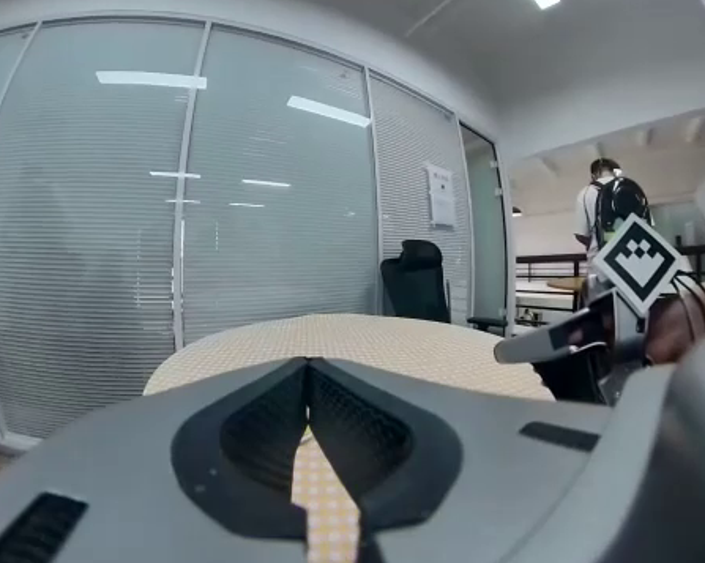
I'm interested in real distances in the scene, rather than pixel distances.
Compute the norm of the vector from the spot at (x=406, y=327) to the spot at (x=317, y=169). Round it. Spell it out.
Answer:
Eighty-seven centimetres.
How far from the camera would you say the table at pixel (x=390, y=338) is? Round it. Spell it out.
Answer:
Eighty centimetres.
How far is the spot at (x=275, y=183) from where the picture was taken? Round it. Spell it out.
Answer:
One hundred two centimetres.
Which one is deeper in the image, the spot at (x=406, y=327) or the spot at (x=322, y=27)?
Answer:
The spot at (x=322, y=27).
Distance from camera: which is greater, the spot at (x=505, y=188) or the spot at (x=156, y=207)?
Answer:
The spot at (x=505, y=188).
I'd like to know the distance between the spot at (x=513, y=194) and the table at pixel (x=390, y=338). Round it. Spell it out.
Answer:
Two hundred seventy-one centimetres.
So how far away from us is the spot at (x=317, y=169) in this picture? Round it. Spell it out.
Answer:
One hundred fourteen centimetres.
